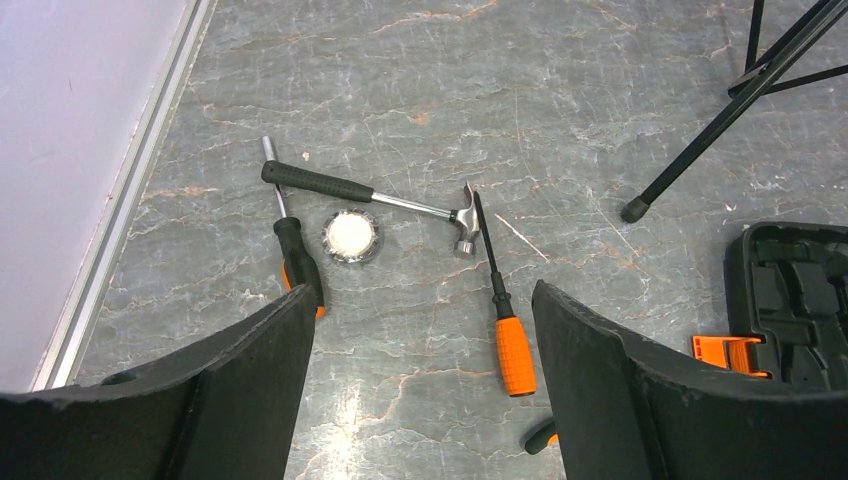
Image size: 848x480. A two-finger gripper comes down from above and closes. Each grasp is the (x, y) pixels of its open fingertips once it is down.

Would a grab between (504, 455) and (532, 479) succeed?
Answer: No

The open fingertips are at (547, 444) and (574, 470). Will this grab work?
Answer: No

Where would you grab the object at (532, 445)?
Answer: [[518, 427], [551, 458]]

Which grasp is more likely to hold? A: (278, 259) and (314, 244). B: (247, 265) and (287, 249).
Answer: A

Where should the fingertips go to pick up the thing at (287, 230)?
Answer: [[290, 213], [316, 298]]

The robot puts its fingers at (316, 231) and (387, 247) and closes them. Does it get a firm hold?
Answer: Yes

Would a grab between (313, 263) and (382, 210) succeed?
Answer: No

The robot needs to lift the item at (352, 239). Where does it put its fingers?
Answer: [[324, 213], [379, 266]]

